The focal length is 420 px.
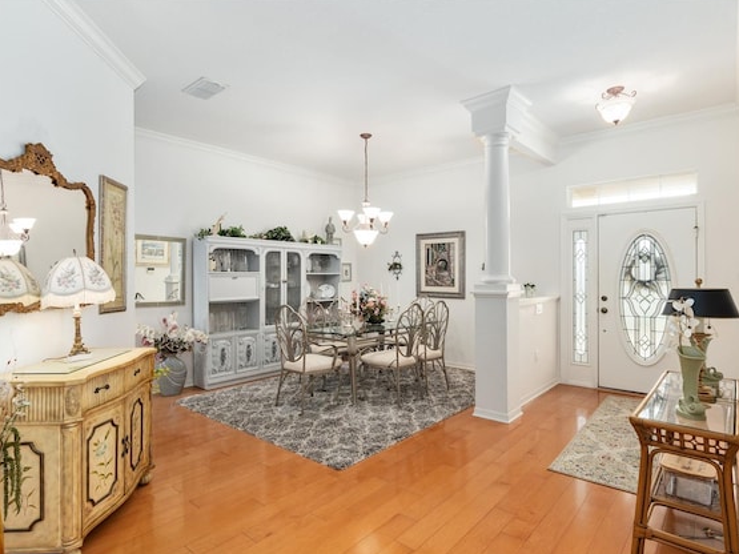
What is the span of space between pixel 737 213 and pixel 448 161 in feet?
11.0

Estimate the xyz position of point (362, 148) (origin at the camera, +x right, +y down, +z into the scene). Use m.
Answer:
(-0.09, -1.68, 5.47)

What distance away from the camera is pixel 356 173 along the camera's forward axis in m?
6.90

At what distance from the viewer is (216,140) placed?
5142 millimetres

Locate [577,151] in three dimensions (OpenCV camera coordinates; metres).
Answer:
(2.50, -1.52, 5.12)

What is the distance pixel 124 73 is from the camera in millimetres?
3170

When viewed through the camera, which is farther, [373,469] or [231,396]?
[231,396]

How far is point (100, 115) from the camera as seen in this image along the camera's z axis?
2892 millimetres

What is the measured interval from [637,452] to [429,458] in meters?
1.58

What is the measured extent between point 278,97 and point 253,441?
119 inches

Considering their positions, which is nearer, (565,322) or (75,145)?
(75,145)

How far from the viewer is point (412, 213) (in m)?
6.75

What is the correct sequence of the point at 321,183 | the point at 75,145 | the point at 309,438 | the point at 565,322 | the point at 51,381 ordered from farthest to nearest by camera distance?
1. the point at 321,183
2. the point at 565,322
3. the point at 309,438
4. the point at 75,145
5. the point at 51,381

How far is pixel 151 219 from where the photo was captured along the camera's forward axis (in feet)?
15.9

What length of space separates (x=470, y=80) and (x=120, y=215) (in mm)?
3035

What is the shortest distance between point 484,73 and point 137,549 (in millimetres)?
3924

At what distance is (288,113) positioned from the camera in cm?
425

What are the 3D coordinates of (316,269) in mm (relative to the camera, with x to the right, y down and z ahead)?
(-835, -115, 6528)

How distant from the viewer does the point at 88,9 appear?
2536 mm

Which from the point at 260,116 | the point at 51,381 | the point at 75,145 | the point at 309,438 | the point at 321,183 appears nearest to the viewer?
the point at 51,381

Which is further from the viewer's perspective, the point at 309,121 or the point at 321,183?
the point at 321,183

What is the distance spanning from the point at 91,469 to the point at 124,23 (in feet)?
8.83

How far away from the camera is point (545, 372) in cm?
495
